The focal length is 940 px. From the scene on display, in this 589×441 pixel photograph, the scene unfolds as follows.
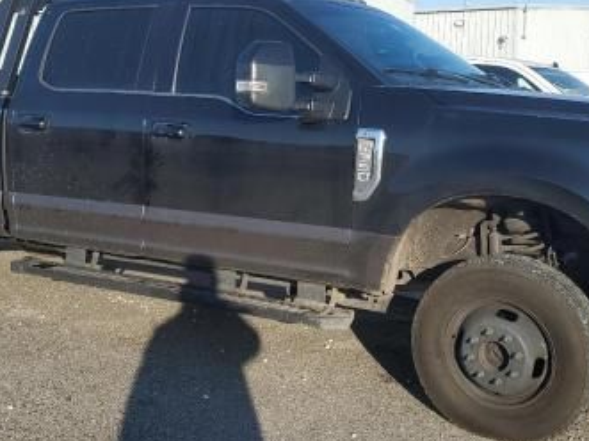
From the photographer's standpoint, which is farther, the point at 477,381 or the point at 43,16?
the point at 43,16

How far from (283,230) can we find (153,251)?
0.87 metres

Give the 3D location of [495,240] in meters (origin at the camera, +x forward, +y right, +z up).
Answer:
(4.55, 0.96, -0.10)

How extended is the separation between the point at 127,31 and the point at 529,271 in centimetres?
270

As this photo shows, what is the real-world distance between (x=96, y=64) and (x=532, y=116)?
2.60 m

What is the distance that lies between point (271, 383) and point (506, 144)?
181 centimetres

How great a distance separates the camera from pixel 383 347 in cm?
577

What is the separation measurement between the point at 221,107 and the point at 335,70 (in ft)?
2.17

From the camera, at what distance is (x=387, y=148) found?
4.42m

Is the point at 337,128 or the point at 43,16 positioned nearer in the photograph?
the point at 337,128

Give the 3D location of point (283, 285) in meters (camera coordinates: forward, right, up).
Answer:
(4.85, -0.06, -0.33)

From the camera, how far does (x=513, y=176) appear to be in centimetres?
412

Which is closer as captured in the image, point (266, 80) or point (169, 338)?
point (266, 80)

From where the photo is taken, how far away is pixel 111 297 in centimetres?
683

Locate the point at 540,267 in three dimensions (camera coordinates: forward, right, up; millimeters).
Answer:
(4192, 1077, -205)

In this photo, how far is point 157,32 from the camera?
527 centimetres

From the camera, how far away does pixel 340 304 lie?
477 cm

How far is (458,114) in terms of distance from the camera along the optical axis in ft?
14.1

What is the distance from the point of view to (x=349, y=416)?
455cm

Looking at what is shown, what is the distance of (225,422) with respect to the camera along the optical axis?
14.5ft

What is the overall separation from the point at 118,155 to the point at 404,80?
1662 millimetres
